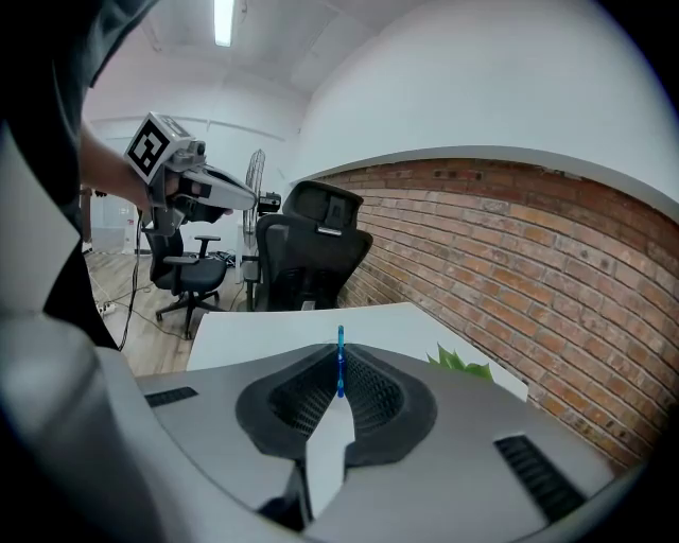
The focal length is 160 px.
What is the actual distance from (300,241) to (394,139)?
703 mm

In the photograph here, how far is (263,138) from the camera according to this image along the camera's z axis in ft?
6.201

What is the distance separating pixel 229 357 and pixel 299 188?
588mm

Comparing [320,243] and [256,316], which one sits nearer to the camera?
[256,316]

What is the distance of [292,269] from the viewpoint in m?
0.724

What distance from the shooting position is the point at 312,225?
1.943 ft

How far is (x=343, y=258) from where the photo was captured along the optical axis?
745 mm

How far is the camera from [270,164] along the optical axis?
208.9cm

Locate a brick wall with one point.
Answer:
[509, 234]

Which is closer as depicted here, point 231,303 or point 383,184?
point 383,184

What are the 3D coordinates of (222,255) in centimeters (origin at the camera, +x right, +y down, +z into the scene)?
(-184.9, -23.1, 217.0)

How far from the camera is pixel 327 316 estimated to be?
0.487 meters

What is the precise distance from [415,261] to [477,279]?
0.962 feet

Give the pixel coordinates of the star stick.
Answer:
(341, 345)

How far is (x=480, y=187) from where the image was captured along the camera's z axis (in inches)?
18.64

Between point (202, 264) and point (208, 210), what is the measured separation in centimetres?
129.4

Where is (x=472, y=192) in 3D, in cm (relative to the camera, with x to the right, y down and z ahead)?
(52.7, -31.1, 50.1)

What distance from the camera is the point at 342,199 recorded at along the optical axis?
58.3cm

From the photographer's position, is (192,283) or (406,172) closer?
(406,172)
